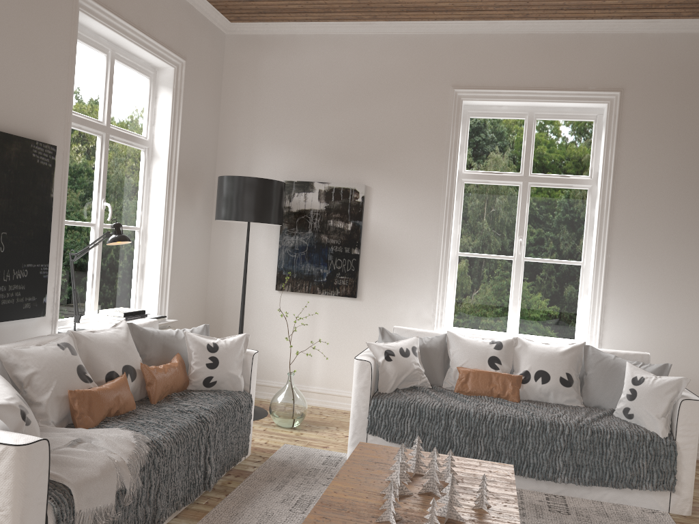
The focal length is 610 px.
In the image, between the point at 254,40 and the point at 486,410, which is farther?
the point at 254,40

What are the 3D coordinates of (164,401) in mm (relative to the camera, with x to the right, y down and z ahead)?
(-962, 727, 3154)

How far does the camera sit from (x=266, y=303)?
5039 mm

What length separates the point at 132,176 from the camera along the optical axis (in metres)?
4.31

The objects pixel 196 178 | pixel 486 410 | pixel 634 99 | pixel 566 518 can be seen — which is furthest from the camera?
pixel 196 178

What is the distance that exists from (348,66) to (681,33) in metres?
2.44

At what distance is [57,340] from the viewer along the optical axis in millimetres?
2824

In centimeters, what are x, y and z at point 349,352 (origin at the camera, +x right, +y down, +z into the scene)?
(0, 73, 488)

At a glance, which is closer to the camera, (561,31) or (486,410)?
(486,410)

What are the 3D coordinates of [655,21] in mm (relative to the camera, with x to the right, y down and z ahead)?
(2176, -1711, 4304)

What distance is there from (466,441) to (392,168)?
7.31 ft

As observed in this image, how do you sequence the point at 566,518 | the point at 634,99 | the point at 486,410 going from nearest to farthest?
the point at 566,518 → the point at 486,410 → the point at 634,99

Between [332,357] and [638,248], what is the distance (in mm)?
2458

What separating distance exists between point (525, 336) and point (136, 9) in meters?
3.62

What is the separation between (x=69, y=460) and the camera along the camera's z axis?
7.25ft

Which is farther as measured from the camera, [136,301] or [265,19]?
[265,19]

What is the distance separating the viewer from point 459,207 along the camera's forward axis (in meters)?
4.85

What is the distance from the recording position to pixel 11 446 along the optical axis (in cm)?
183

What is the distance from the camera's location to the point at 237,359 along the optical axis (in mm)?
3551

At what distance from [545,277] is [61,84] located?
3.59m

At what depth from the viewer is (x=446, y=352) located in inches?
162

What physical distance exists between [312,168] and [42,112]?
2217 millimetres

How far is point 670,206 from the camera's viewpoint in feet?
14.3
